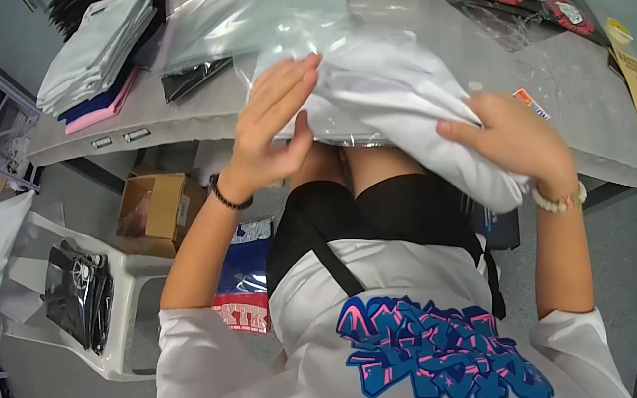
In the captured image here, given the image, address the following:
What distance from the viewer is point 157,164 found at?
1.185m

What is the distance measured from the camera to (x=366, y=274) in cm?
39.0

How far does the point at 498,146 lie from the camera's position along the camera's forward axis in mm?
215

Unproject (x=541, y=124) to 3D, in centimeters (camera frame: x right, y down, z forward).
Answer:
(17.6, -6.9, 19.3)

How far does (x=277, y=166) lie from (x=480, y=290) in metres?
0.345

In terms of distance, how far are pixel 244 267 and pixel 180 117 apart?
631 millimetres

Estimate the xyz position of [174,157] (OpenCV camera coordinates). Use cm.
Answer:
(-64.2, -19.9, 122.2)

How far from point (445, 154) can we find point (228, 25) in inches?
16.96

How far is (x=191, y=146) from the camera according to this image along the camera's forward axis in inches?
49.47

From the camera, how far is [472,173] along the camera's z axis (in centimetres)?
26.9

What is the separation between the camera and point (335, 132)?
0.401 m

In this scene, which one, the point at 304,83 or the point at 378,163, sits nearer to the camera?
the point at 304,83

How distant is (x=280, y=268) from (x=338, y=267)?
0.458 feet

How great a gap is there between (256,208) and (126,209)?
56.1cm

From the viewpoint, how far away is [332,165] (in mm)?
585

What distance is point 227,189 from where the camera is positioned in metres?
0.298

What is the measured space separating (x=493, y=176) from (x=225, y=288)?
3.012ft

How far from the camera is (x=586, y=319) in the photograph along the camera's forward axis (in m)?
0.206

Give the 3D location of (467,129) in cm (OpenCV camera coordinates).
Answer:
(12.9, -6.6, 24.0)
